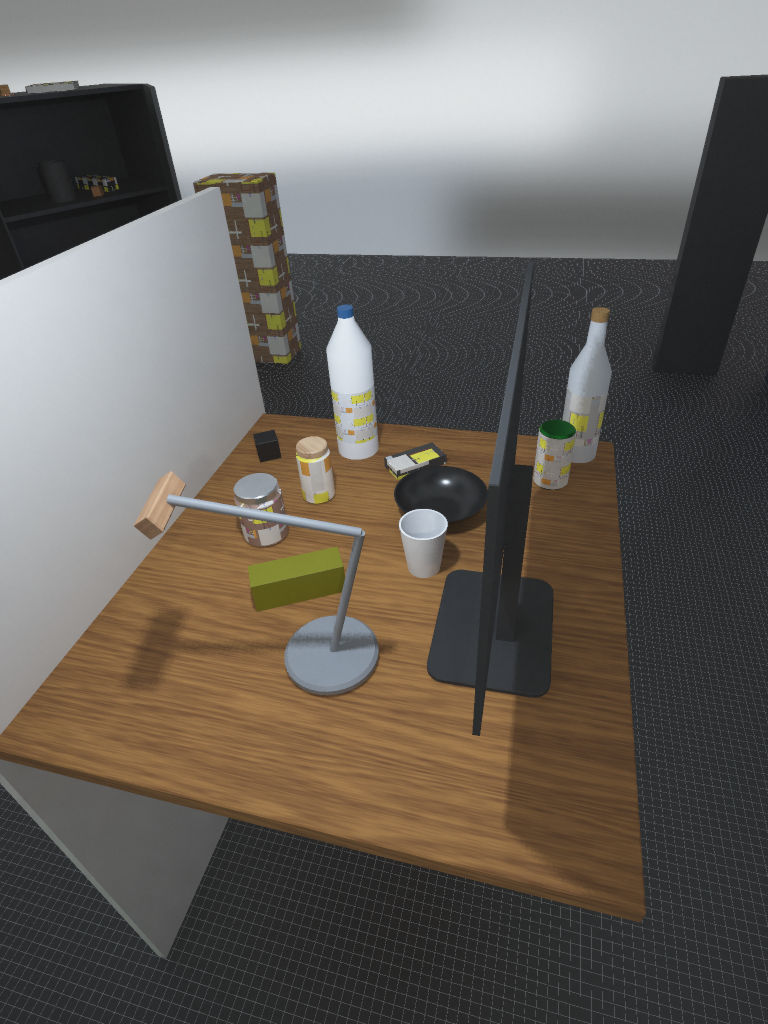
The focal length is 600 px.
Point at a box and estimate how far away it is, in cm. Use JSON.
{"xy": [414, 460], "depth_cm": 122.0}
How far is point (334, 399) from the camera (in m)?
1.210
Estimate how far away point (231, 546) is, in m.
1.078
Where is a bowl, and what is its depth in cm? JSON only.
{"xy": [442, 493], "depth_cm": 115.8}
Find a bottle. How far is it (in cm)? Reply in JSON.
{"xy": [352, 387], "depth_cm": 117.1}
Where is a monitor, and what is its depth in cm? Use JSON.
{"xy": [462, 588], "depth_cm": 95.1}
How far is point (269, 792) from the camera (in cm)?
72.0
